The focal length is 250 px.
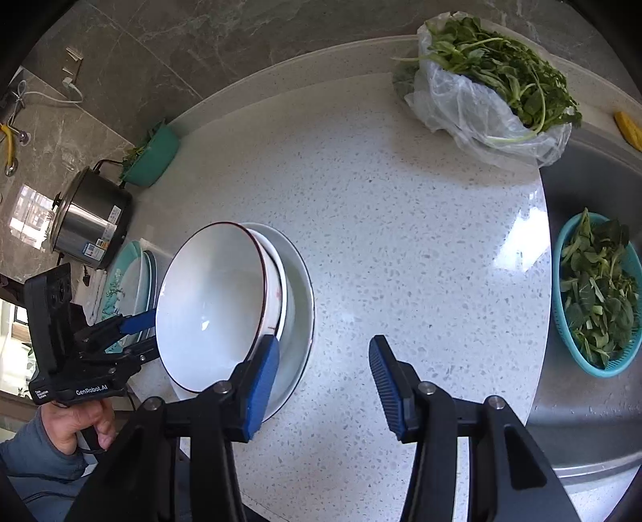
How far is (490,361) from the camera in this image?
0.142 meters

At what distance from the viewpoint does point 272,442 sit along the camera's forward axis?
19.2cm

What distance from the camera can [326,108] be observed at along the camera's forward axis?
0.301 meters

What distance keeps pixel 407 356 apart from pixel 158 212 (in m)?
0.527

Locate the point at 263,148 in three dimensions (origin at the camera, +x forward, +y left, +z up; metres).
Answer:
(0.327, 0.087, 0.198)

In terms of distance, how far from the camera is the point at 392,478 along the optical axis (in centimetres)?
14.1

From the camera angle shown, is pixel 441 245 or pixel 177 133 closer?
pixel 441 245

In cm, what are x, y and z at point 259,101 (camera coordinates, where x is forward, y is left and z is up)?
(38.9, 12.6, 36.0)

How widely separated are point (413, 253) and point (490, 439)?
16.3 cm

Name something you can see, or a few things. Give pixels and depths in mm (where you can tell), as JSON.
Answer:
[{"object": "white dark-rimmed plate", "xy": [299, 317]}, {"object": "sink", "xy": [594, 418]}, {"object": "steel pot", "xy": [92, 217]}, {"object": "teal tub", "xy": [155, 157], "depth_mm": 440}]

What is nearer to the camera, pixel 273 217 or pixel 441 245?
pixel 441 245

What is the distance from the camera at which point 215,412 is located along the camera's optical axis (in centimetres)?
6.5

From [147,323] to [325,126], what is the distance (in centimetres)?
33.6

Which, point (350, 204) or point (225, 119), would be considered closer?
point (350, 204)

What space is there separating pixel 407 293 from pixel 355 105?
274 millimetres

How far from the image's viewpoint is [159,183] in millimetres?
482

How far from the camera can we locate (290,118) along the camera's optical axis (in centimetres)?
32.6

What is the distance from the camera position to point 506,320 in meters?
0.145
